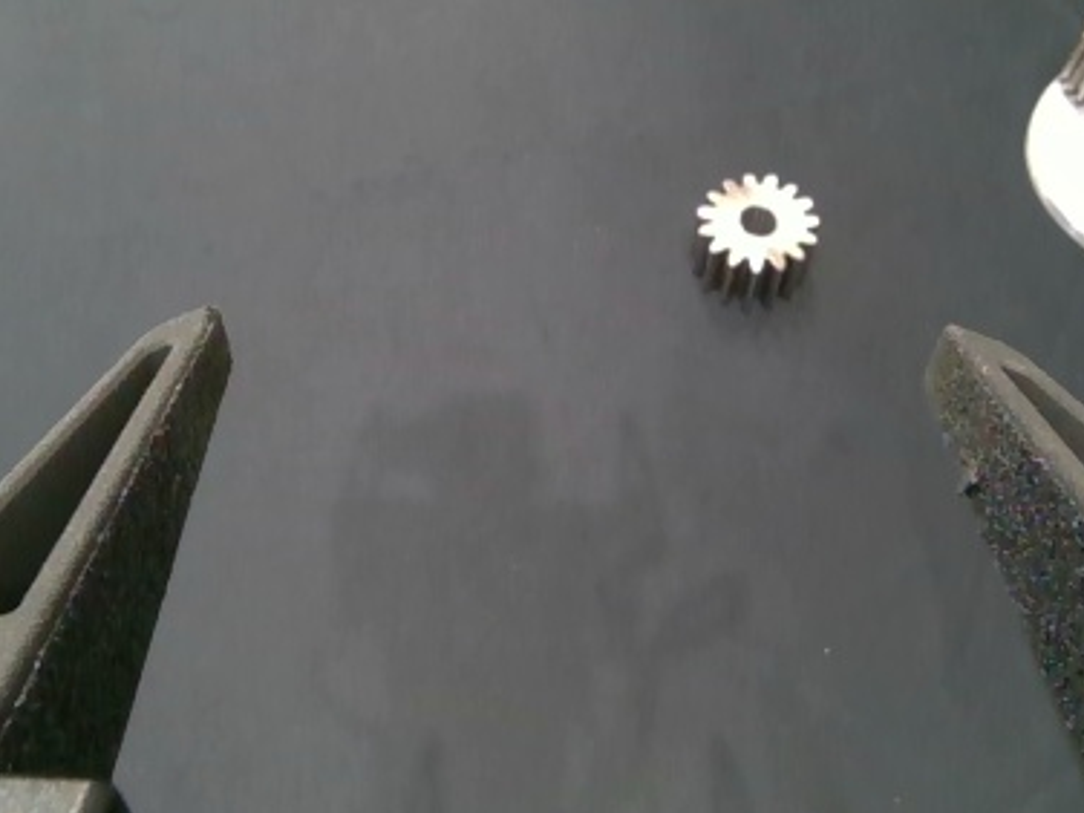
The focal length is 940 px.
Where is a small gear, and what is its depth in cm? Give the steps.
Pixel: (753, 237)
Opposite edges: (751, 297), (762, 179)
Span in pixels = sqrt((762 - 751)**2 + (297 - 179)**2) = 119 px
True span ~ 5.2 cm
Distance = focal length * true span / span in pixels = 940 * 5.2 / 119 = 41.1 cm
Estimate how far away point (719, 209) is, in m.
0.400
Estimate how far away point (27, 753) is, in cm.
7.1
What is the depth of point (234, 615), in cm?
36.7
